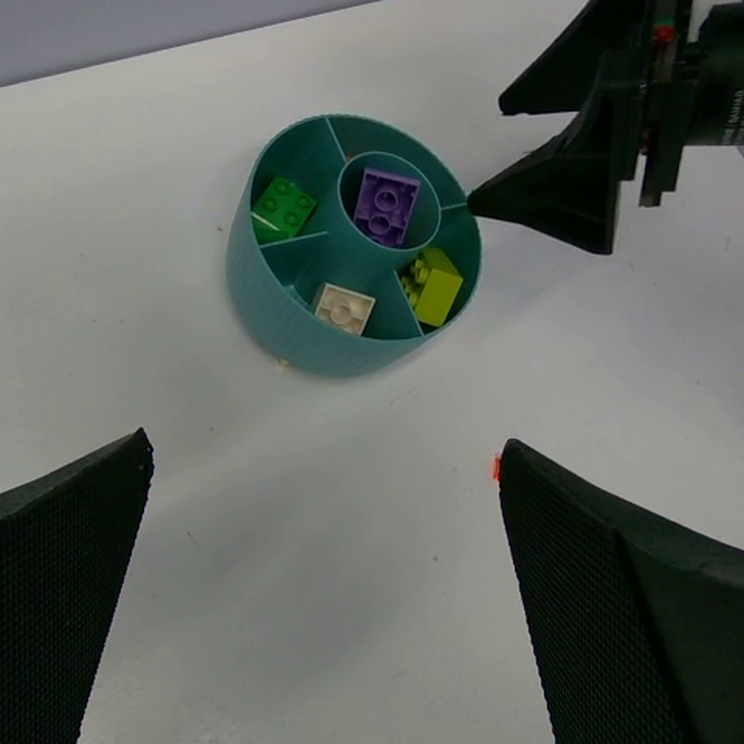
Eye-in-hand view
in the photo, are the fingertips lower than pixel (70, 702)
No.
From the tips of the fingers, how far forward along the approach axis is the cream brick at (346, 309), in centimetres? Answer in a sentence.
The remaining forward travel before the fingers are even with the cream brick at (346, 309) is 17.9 centimetres.
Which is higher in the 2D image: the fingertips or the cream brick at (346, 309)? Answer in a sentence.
In the 2D image, the cream brick at (346, 309) appears higher than the fingertips.
